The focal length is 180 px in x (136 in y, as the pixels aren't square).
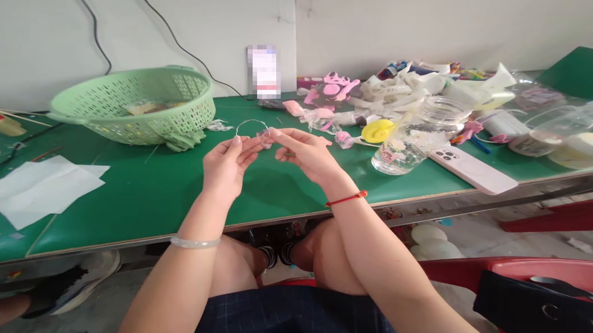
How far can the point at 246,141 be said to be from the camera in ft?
0.940

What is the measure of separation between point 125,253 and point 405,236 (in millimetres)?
1291

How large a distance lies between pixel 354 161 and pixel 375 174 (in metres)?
0.054

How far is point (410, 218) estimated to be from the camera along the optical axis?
1035mm

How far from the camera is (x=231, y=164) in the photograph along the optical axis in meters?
0.253

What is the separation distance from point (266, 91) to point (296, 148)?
0.454 meters

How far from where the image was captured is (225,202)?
0.238 meters

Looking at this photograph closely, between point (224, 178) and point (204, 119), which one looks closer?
point (224, 178)

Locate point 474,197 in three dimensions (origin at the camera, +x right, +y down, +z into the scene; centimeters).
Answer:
(110.6, 26.0, 111.3)

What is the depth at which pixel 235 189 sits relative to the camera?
0.254 m

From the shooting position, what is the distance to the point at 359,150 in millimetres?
410

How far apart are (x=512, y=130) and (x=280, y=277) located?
3.406ft

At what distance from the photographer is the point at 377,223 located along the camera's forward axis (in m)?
0.228

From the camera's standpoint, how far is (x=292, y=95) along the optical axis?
0.598m

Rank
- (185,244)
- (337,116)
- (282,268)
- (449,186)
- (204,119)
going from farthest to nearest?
(282,268) → (337,116) → (204,119) → (449,186) → (185,244)

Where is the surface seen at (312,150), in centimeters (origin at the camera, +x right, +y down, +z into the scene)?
(2.2, -2.8, 24.8)

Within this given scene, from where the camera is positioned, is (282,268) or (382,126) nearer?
(382,126)

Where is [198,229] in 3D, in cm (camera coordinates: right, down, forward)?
(-12.3, 10.4, 21.4)

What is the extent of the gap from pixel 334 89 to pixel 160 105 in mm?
475

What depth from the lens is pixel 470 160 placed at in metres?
0.379

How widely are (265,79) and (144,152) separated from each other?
0.451 metres

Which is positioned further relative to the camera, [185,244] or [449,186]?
[449,186]

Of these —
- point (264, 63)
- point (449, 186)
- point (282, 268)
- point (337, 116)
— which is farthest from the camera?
point (282, 268)
